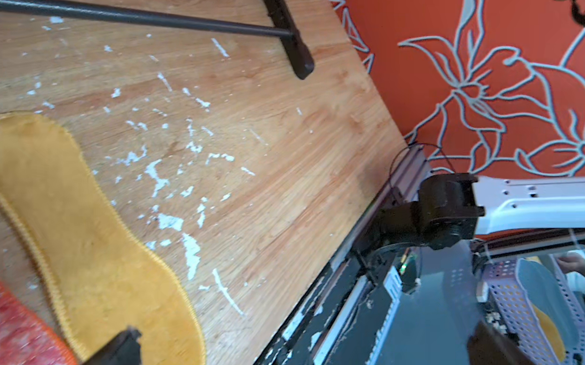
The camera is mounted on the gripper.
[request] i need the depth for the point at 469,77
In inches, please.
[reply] 25.3in
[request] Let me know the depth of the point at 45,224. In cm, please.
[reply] 22.5cm
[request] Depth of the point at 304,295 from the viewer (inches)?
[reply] 14.7in
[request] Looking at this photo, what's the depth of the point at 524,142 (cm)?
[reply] 63.7cm
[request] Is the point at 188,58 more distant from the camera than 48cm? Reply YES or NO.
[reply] NO
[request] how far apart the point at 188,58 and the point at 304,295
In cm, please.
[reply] 28.9cm
